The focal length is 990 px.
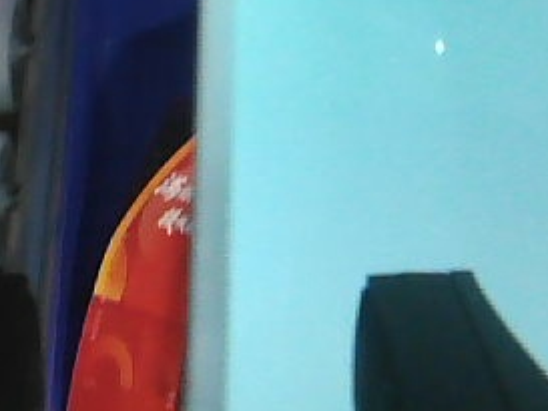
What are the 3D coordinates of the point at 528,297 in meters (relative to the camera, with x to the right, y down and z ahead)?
(0.056, 0.020, 0.233)

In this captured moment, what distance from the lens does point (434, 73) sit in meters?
0.236

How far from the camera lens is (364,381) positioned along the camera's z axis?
0.110m

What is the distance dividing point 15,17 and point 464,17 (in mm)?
108

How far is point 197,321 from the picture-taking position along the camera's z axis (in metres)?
0.138

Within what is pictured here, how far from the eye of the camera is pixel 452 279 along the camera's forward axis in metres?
0.110

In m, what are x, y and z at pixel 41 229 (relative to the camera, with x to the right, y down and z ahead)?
(-0.053, 0.006, 0.224)

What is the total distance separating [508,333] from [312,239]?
132mm

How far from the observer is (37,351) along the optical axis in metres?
0.112

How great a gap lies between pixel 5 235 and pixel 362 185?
82mm

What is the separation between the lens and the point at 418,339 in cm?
10.0

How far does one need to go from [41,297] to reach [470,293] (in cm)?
14.6

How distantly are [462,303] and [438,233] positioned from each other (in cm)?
12.6

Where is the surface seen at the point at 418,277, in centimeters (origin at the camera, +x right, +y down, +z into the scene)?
(1.5, 0.7, 10.9)

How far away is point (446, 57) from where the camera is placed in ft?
0.777

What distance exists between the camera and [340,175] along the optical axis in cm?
23.3

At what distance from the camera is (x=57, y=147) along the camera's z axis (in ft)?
0.775
